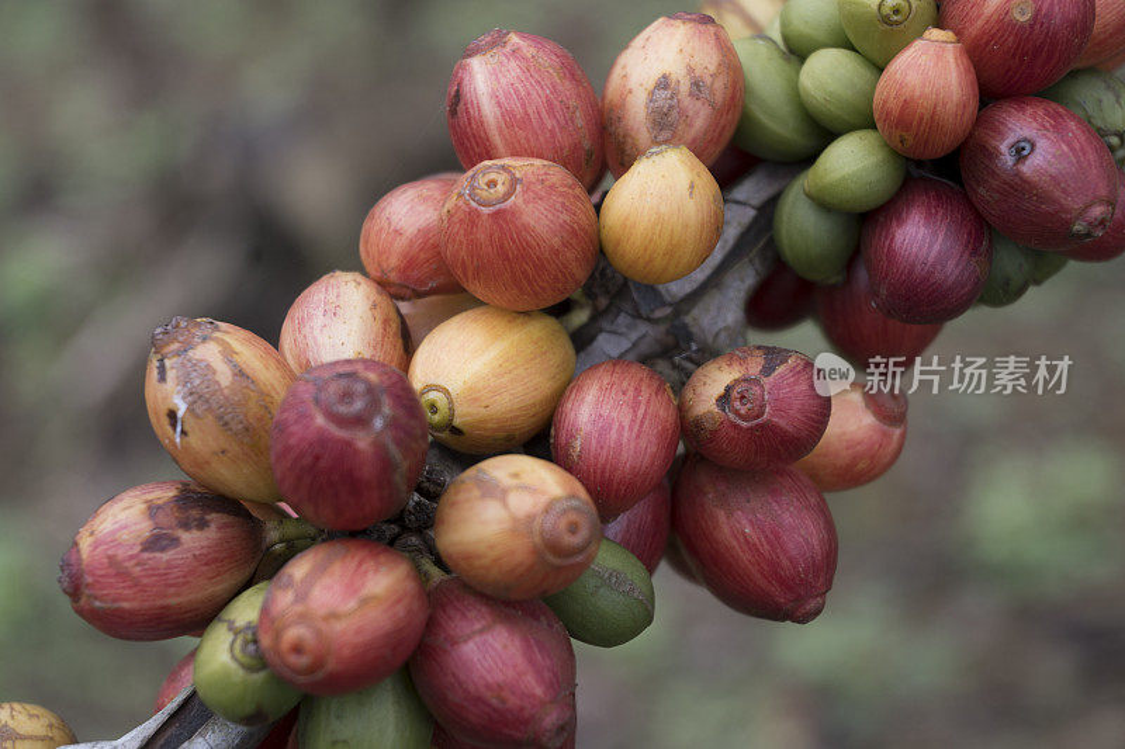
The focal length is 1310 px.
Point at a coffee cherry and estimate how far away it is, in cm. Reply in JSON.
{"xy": [217, 404], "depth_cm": 10.7}
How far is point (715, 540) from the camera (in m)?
0.124
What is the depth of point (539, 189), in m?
0.113
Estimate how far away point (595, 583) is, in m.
0.112
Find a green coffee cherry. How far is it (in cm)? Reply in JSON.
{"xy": [241, 666], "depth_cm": 10.1}
